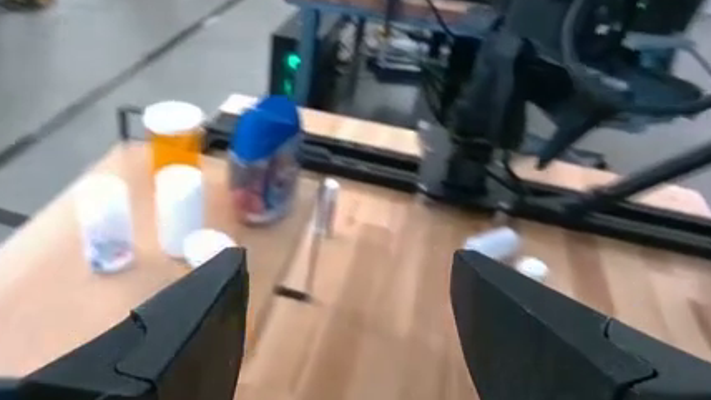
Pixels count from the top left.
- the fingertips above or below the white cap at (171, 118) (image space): below
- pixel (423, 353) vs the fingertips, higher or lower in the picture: lower
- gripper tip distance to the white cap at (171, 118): 351mm
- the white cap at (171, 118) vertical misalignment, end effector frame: down: 44mm
